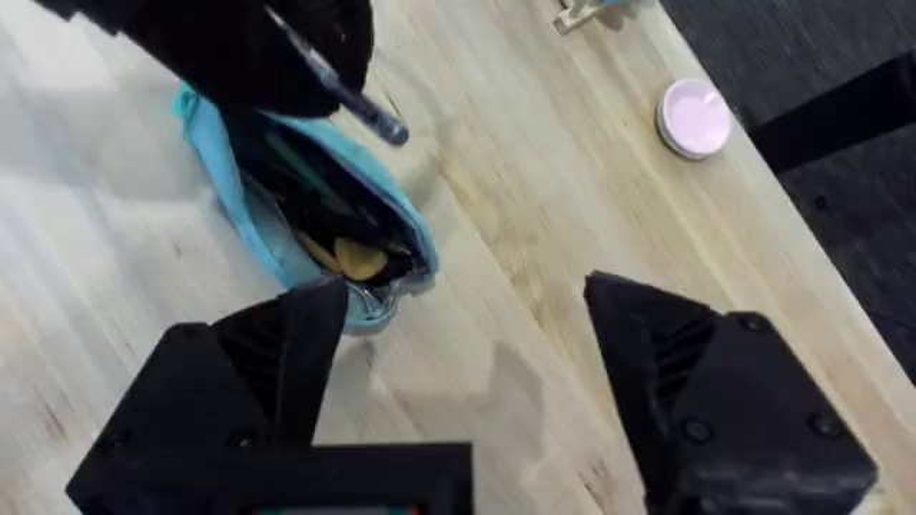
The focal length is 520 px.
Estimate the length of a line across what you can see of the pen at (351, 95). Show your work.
Actual size ≈ 6.2 cm
Edge pixels: (288, 39), (405, 142)
Size in pixels = √((405 − 288)² + (142 − 39)²) = 156 px
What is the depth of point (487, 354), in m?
0.446
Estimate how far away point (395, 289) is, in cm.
40.9
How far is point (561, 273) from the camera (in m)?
0.475
